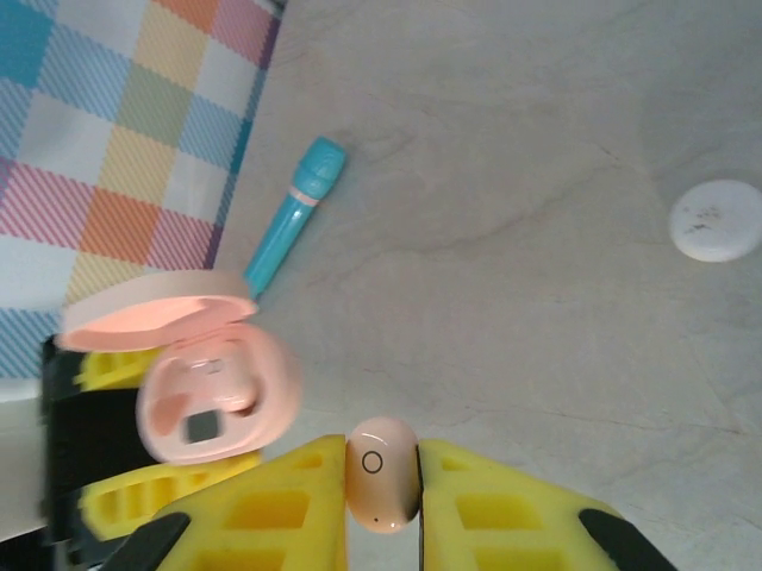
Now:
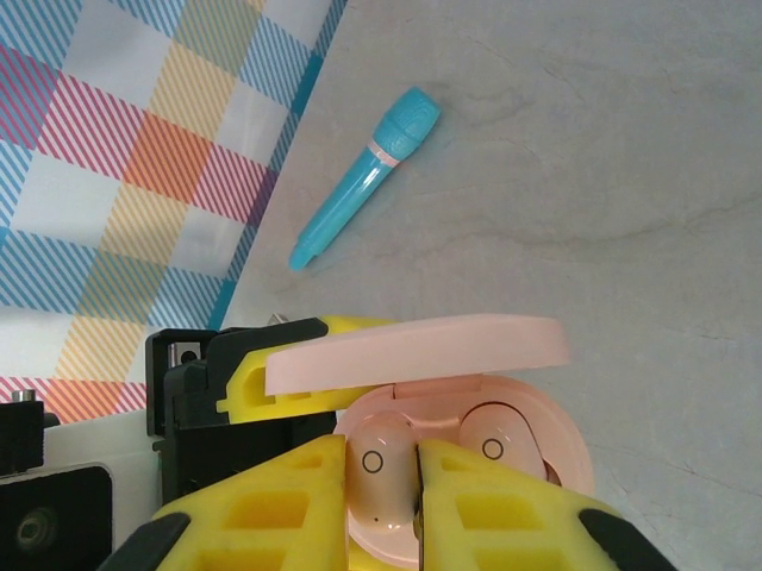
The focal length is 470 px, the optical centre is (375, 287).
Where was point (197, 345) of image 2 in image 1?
moved
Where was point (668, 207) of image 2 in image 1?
[520, 204]
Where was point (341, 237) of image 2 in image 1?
[279, 273]
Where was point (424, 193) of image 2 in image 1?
[341, 224]
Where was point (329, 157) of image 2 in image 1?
[263, 206]
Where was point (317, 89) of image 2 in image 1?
[249, 150]
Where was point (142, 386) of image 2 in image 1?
hidden
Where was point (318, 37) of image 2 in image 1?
[247, 106]
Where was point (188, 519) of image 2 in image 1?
on the gripper
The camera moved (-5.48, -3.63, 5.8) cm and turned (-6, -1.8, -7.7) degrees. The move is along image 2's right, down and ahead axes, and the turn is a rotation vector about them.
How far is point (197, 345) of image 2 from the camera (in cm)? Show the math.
In image 1: it moved, so can't triangulate
Depth by eye ≈ 16.0 cm
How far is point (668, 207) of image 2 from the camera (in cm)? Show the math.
In image 1: (520, 204)
Lens distortion: small
Corrected for the turn = (520, 204) rotated by (6, 1.8, 7.7) degrees = (553, 173)
Parallax in x = 553 − 668 = -115 px
Pixels from centre = 553 − 375 = 178 px
Depth = (focal length × move right − pixels from centre × move ahead) / parallax = (470 × (-5.48) − 178 × 5.8) / (-115) = (-2575.6 − 1032.4) / (-115) = -3608 / (-115) = 31.4 cm
